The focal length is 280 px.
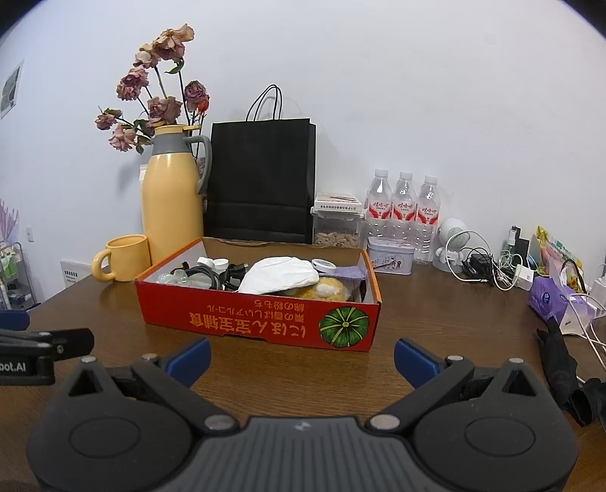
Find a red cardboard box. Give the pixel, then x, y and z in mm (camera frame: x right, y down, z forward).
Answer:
(261, 322), at (-50, 60, 335)

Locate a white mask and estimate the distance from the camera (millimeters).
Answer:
(280, 278), 384 millimeters

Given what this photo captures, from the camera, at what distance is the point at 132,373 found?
0.075m

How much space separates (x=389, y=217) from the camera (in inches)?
25.32

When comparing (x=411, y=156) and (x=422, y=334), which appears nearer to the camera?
(x=422, y=334)

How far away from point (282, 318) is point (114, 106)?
99.2 cm

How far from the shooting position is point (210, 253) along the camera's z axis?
55.3cm

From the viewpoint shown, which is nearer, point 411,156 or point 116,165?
point 411,156

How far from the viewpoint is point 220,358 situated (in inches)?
12.31

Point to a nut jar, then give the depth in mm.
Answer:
[337,223], 596 mm

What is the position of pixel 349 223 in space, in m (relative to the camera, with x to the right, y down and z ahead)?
(0.099, -0.105, 0.588)

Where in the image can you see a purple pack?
[553,299]

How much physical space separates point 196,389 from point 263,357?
91 millimetres

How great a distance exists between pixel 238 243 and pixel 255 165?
201 mm

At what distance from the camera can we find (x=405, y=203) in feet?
2.051

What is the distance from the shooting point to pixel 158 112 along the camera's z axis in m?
0.486

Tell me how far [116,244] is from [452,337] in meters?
0.664

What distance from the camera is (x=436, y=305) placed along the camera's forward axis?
1.533ft

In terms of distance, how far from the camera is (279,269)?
39.8 cm

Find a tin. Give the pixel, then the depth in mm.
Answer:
[390, 256], 589 mm

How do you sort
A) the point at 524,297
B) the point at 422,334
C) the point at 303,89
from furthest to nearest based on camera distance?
1. the point at 303,89
2. the point at 524,297
3. the point at 422,334

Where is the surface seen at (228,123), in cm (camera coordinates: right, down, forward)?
(-17.9, -35.6, 58.6)

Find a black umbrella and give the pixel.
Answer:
(564,371)
